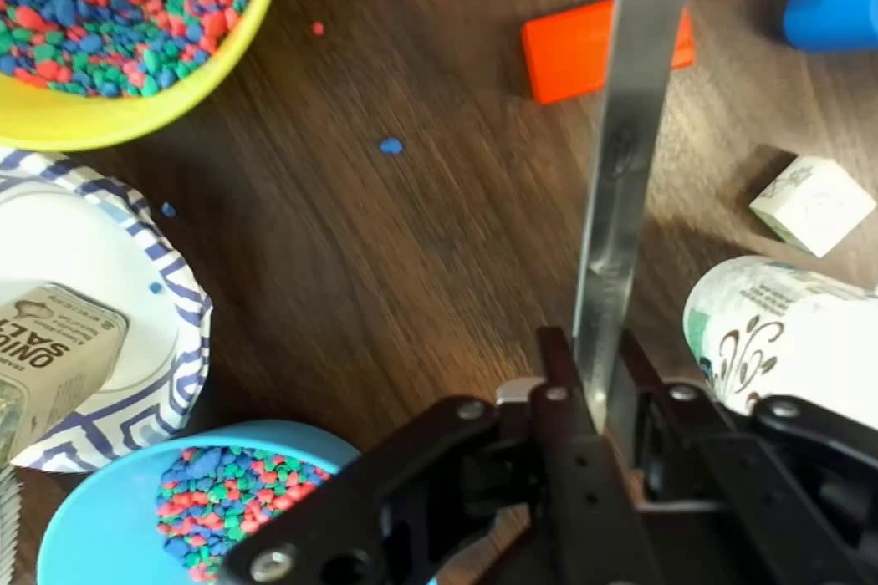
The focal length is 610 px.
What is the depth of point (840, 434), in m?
0.112
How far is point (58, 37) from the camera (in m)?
0.233
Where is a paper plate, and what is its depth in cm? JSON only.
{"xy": [43, 221], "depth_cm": 27.6}
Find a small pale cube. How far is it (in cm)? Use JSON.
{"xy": [813, 203], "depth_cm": 25.0}
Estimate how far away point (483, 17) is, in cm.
25.4
